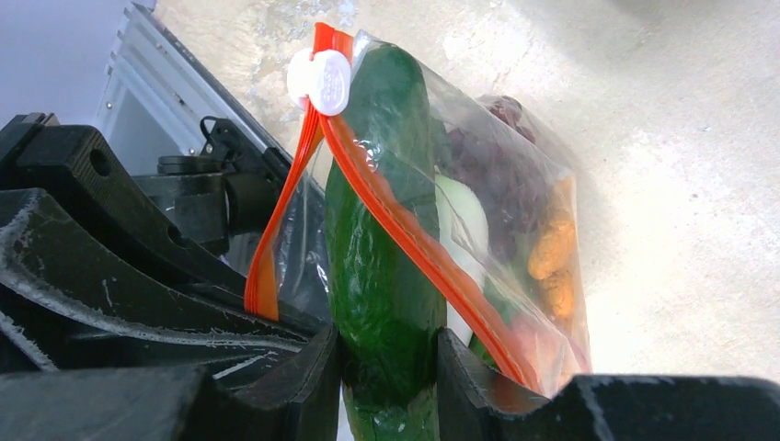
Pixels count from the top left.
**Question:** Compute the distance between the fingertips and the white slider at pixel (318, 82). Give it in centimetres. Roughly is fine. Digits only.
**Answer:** 9

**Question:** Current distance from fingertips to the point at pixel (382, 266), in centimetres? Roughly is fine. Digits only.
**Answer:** 4

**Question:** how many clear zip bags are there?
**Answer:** just one

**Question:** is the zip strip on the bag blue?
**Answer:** no, the zip strip is orange.

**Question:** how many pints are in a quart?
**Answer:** 2 pints

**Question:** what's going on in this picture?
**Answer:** a black gripper is holding a long dark green vegetable by a clear zip bag with an orange seal, which has other colourful produce-like items in it, over a pale speckled surface.

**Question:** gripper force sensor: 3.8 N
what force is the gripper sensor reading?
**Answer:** 3.8 N

